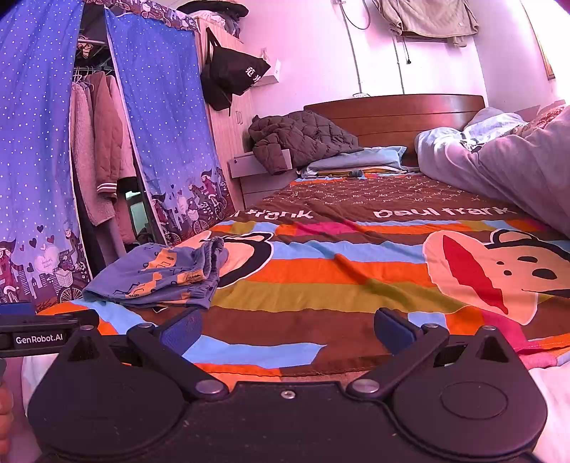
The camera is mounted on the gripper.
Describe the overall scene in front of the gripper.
It is a bedroom with a large bed covered by a colourful striped spread with cartoon monkey faces, and a wooden headboard at the far end. Blue and purple patterned curtains hang on the left, with clothes visible in the gap between them. Bedding and clothing are piled around the bed.

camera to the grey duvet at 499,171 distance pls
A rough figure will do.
0.6 m.

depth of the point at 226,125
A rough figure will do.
1.7 m.

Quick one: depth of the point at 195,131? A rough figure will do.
1.2 m.

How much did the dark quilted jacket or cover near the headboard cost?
The photo can't tell us what it cost.

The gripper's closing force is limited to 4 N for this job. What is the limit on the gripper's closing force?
4 N

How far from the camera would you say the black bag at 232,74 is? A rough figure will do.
1.3 m.

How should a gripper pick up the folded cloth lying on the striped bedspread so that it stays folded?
Grip through all its layers or support it from underneath, then lift it slowly and keep it level.

